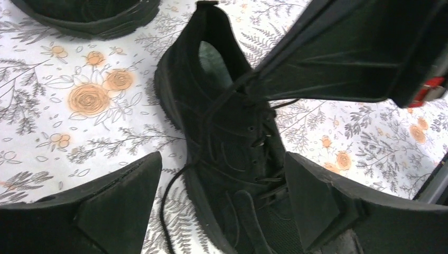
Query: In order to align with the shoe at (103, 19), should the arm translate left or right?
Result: left
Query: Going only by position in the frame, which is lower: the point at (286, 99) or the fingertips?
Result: the fingertips
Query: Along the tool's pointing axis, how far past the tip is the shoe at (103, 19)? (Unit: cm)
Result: 17.9
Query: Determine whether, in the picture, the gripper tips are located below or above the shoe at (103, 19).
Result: below
